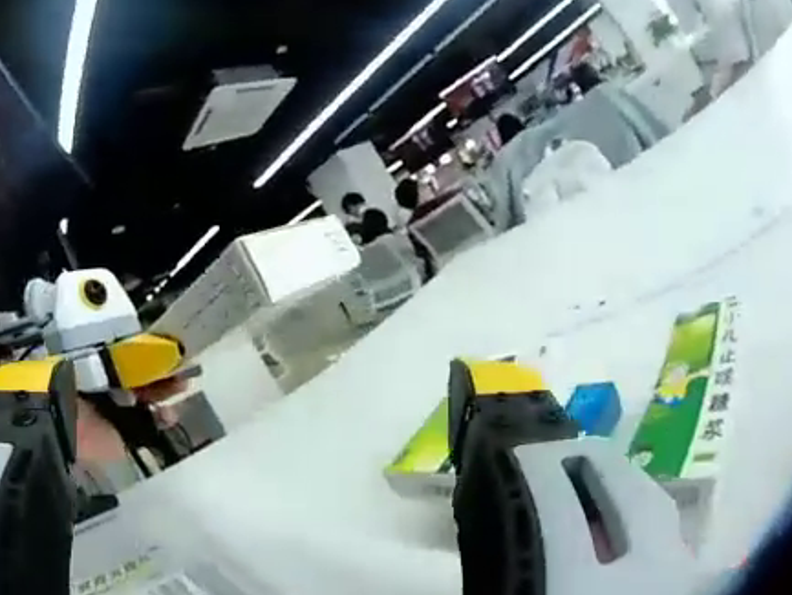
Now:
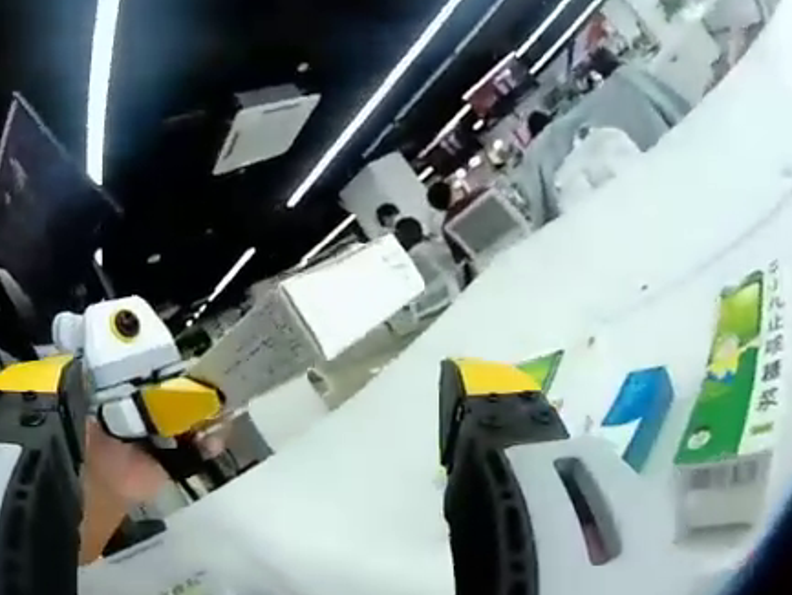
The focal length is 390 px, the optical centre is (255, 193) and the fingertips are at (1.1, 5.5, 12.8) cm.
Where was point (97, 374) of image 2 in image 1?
[65, 336]
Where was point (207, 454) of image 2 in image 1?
[161, 425]
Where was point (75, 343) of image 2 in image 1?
[46, 309]
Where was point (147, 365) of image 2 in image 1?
[111, 333]
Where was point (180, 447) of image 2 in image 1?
[137, 406]
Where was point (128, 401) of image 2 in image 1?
[95, 356]
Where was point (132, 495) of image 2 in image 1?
[84, 456]
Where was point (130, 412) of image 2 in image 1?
[96, 367]
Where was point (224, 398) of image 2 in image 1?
[183, 349]
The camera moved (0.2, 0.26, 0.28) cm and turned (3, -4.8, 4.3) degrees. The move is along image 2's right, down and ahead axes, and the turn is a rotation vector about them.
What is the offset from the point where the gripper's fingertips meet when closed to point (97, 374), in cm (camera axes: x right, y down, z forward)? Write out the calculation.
Match in image 1: (65, 336)
Lens distortion: too large to triangulate
Estimated depth ~ 23.6 cm
Right of the camera ~ -11.1 cm
Down from the camera ~ 12.7 cm
Offset = (right, down, depth) - fingertips = (-11.1, 12.7, 23.6) - (1.1, 5.5, 12.8) = (-12.2, 7.2, 10.8) cm
Between the fingers? no
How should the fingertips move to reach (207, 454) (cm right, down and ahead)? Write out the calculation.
Match in image 1: (161, 425)
Lens distortion: too large to triangulate
Estimated depth ~ 23.5 cm
Right of the camera ~ -3.5 cm
Down from the camera ~ 19.0 cm
Offset = (right, down, depth) - fingertips = (-3.5, 19.0, 23.5) - (1.1, 5.5, 12.8) = (-4.6, 13.5, 10.7) cm
Between the fingers? no
